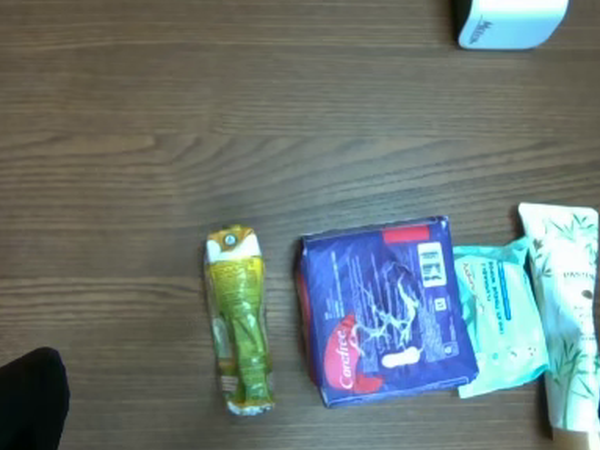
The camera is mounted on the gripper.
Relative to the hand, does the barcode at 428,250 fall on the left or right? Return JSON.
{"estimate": "right"}
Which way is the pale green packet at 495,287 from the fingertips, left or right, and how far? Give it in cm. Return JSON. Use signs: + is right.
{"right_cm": 14.1}
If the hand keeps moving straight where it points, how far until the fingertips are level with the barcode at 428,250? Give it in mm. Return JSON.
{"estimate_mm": 268}
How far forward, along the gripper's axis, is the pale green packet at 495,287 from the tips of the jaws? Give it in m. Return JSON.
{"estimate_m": 0.275}
